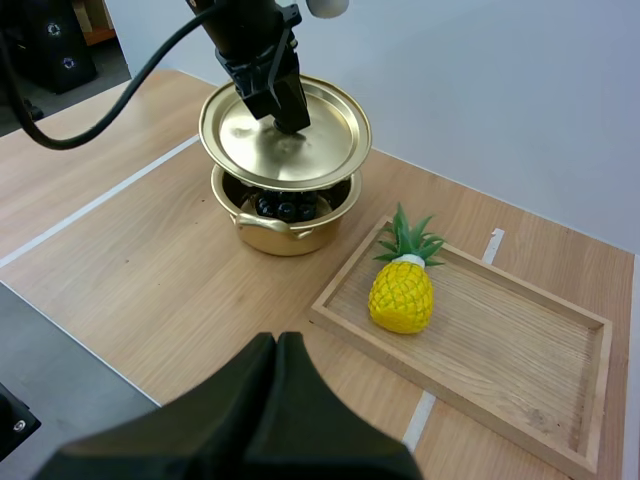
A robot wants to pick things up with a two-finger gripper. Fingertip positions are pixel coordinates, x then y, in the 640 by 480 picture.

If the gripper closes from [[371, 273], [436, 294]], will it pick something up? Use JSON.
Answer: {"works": true}

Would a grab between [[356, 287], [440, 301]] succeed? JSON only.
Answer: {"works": true}

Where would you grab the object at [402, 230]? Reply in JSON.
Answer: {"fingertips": [[365, 265], [446, 302]]}

